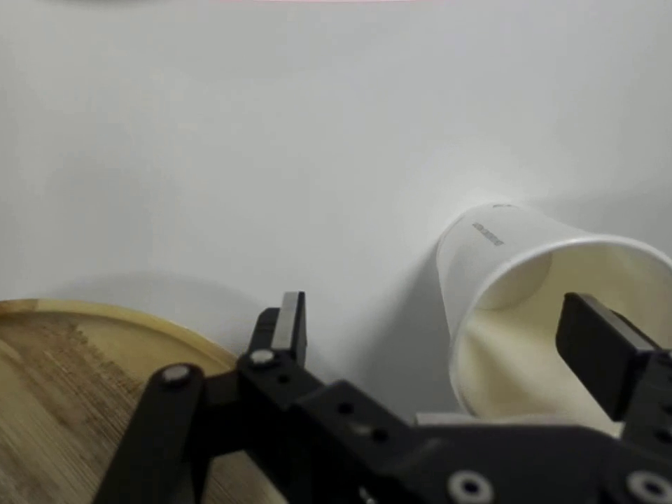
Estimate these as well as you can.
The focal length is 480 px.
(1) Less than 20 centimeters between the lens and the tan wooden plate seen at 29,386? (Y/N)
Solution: N.
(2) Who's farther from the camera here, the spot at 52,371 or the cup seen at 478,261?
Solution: My answer is the spot at 52,371.
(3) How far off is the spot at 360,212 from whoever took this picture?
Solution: About 23.3 centimeters from the camera.
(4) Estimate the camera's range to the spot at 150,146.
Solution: Around 22.2 centimeters.
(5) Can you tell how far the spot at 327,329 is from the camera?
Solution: Roughly 25.5 centimeters.
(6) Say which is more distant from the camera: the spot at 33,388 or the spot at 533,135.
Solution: The spot at 33,388.
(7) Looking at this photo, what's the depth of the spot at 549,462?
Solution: It's 7.9 centimeters away.
